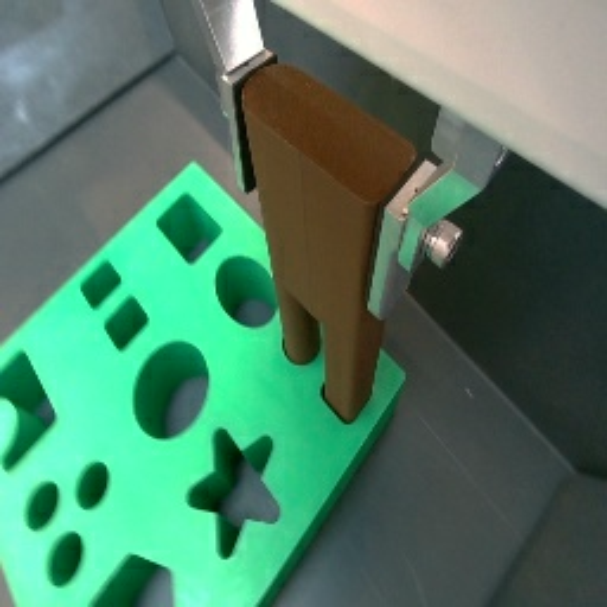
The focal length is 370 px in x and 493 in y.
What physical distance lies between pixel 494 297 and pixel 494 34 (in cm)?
21.5

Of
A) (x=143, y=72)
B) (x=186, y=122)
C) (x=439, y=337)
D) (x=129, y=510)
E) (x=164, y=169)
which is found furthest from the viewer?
(x=143, y=72)

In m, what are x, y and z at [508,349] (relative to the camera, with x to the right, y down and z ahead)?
(0.149, 0.024, 0.258)

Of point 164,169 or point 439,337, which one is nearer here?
point 439,337

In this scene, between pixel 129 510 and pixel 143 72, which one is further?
pixel 143 72

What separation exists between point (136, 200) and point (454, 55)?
37.9cm

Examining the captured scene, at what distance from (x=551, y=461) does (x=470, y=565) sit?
0.081 metres

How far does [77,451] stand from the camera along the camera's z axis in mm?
239

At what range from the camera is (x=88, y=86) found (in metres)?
0.445

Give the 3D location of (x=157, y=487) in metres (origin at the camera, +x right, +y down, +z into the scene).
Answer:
(-0.085, 0.085, 0.226)

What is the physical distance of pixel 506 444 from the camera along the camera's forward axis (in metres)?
0.263

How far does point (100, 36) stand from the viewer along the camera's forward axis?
447 millimetres

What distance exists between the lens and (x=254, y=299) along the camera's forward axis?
32.7cm

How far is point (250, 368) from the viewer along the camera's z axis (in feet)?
0.822

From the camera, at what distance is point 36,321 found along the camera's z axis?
0.280 metres

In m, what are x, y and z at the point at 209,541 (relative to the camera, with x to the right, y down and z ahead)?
(-0.050, 0.103, 0.211)

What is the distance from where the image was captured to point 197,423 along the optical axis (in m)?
0.239

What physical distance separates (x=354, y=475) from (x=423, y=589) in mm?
67

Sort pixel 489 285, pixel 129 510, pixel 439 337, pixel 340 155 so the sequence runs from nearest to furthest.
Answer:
pixel 340 155 → pixel 129 510 → pixel 489 285 → pixel 439 337

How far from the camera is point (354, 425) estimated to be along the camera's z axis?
0.230m

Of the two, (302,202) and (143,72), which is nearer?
(302,202)

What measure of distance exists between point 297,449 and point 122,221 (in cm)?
26.9

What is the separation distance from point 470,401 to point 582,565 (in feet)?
0.306
